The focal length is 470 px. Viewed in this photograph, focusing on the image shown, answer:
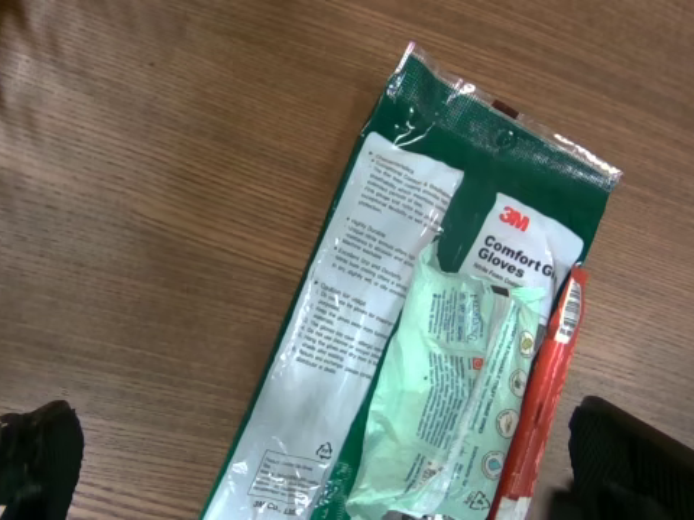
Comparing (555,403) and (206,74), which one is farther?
(555,403)

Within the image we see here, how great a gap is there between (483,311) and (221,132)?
0.484 ft

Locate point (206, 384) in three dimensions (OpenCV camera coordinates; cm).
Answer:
(-6.8, 6.0, 22.3)

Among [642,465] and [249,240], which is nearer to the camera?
[642,465]

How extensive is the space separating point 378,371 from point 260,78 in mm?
154

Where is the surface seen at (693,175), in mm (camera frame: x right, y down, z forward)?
(203, -50, 281)

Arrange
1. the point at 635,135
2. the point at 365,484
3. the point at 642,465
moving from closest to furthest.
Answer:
1. the point at 642,465
2. the point at 365,484
3. the point at 635,135

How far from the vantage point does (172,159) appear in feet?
0.72

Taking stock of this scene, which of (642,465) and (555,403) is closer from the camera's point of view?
(642,465)

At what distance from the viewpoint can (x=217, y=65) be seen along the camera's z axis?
8.79 inches

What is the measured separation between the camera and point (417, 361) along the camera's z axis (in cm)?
20.7

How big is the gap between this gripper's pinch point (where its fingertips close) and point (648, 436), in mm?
57

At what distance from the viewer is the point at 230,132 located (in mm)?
225

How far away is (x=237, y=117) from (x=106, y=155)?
6.4cm

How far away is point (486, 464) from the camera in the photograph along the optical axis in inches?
8.14

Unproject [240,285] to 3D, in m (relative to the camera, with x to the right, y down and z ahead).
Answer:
(-0.052, 0.012, 0.226)

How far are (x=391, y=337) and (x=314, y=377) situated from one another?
0.04 m

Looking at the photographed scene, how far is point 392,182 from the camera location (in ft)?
0.75

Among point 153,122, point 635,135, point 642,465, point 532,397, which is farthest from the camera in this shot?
point 635,135

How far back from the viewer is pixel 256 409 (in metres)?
0.21

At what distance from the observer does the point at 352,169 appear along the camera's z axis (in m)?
0.23

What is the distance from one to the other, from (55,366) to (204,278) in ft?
0.26

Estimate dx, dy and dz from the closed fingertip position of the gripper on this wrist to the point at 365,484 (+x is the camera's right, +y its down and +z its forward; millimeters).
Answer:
(12, 59, 100)

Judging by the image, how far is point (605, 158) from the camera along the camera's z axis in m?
0.27

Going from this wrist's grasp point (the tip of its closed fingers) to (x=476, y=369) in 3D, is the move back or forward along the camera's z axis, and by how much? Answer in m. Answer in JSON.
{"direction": "forward", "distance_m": 0.108}

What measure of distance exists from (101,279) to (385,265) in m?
0.13

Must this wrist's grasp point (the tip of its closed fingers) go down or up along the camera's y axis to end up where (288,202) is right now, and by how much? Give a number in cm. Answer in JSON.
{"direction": "up", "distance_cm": 6.2}
